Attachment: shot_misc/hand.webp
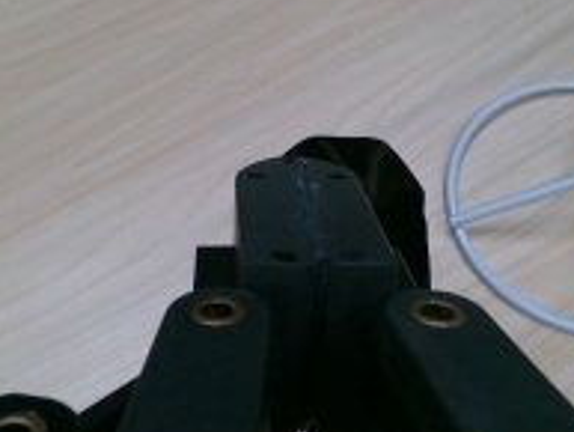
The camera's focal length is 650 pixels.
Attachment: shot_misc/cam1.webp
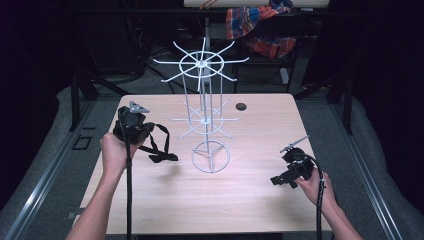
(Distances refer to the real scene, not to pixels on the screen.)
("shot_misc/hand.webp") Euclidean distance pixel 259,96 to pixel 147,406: 31 centimetres
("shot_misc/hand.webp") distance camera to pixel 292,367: 9 centimetres
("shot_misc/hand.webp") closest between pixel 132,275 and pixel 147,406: pixel 147,406
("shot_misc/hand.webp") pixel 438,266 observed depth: 31 centimetres
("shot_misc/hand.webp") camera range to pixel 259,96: 36 centimetres
